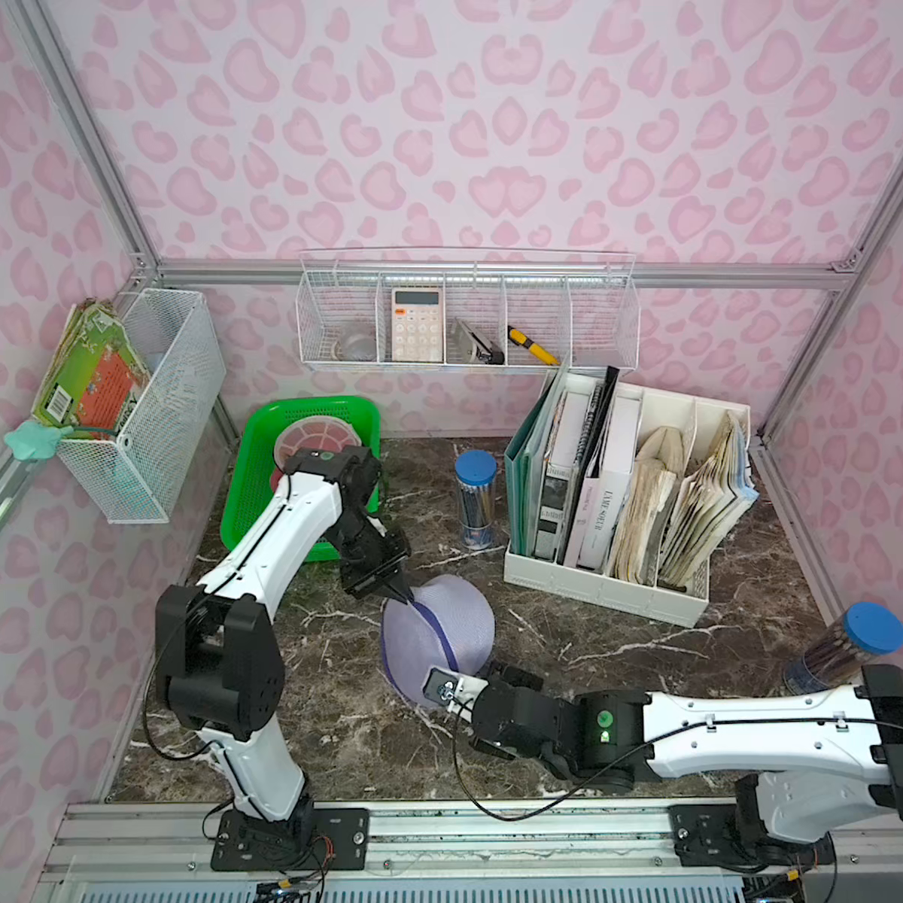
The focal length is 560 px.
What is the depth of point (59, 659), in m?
0.77
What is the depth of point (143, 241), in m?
0.91
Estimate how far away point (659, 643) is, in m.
0.93
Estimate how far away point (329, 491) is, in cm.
60.8
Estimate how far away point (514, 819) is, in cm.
51.1
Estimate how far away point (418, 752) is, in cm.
82.5
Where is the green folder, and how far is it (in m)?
(524, 451), 0.766 m
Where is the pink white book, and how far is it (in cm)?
(604, 497), 85.6 cm
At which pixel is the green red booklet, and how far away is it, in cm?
(98, 366), 74.8 cm
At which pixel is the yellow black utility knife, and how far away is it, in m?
(515, 335), 1.011 m
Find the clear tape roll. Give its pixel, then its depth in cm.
(358, 347), 95.3 cm
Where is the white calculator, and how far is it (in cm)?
(417, 313), 96.1 cm
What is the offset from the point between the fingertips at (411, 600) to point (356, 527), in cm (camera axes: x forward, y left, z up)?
-10.4, 5.8, 11.4
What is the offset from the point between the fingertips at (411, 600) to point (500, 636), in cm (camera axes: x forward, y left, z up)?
12.0, -13.6, -8.5
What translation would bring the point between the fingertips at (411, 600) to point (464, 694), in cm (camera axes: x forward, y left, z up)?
-19.7, -7.9, -6.2
